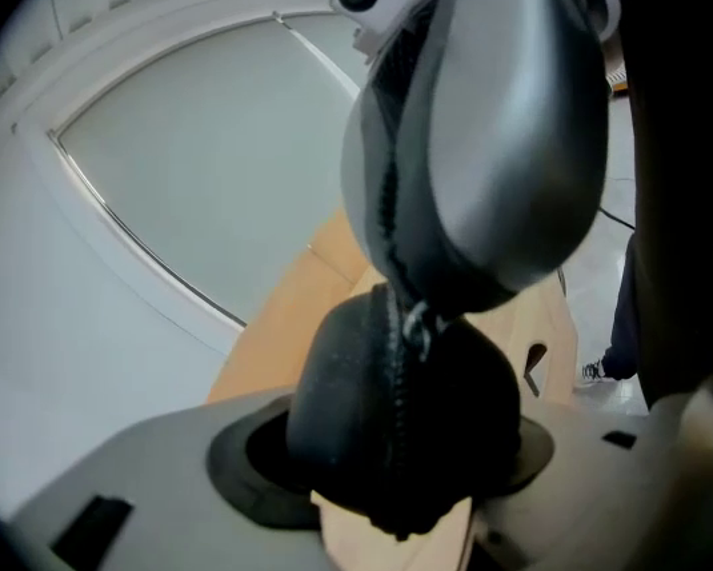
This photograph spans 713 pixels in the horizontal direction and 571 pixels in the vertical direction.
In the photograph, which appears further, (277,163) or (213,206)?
(277,163)

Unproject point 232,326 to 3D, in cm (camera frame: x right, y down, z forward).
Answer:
(-47.5, 15.3, 71.2)

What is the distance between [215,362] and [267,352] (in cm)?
19.4

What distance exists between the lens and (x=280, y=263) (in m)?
0.95

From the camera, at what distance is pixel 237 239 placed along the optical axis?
0.85 m

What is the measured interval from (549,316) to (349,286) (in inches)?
28.59

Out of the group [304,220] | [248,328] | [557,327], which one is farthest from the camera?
[304,220]

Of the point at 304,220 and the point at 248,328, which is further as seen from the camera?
the point at 304,220

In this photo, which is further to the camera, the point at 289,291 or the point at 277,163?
the point at 277,163

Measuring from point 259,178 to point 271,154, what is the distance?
165 millimetres

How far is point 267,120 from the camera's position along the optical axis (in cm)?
91.7

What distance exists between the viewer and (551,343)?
217mm

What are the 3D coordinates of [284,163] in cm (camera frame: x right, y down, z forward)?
(-40.1, -65.4, 97.4)

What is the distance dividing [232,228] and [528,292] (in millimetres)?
1076

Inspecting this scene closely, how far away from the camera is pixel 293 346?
29.14 inches

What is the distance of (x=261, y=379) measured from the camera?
66.9 centimetres

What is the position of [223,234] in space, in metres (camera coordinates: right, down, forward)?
(-0.603, -0.227, 0.821)

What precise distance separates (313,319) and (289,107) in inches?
49.61

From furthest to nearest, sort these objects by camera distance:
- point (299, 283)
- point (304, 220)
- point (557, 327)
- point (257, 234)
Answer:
point (304, 220), point (257, 234), point (299, 283), point (557, 327)

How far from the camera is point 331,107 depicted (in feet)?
3.66

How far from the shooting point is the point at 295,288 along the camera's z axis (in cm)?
76.0

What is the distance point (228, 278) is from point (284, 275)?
304 mm

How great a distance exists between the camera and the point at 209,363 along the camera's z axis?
0.62 metres
